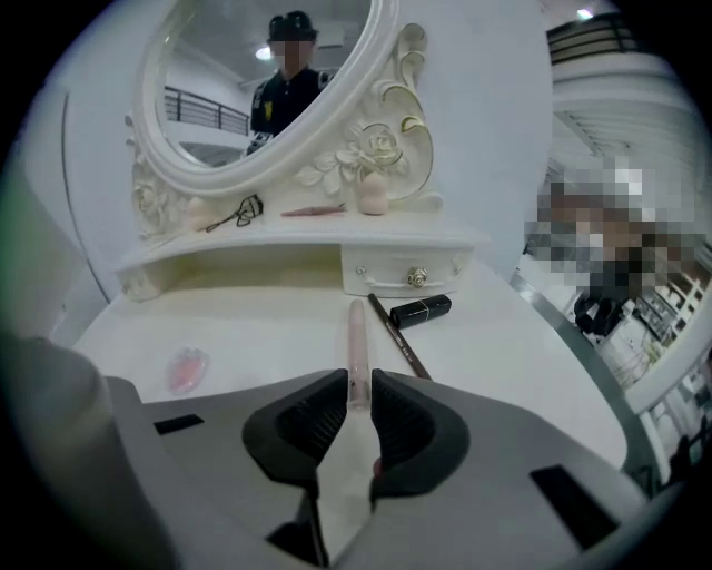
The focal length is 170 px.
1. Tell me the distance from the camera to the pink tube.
Around 15.3 centimeters.
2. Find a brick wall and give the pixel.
I'd need a view that shows the brick wall, and this one doesn't.
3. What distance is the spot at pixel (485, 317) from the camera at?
18.6 centimeters.
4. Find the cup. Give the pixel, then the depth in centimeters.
I don't see the cup anywhere in the frame.
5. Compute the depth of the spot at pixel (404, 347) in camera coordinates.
Roughly 15.4 centimeters.
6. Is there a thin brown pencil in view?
yes
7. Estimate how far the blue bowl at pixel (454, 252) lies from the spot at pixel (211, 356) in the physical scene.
I can't answer that: there isn't a blue bowl in the photo.
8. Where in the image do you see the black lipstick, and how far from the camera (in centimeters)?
(421, 311), 17.2 centimeters
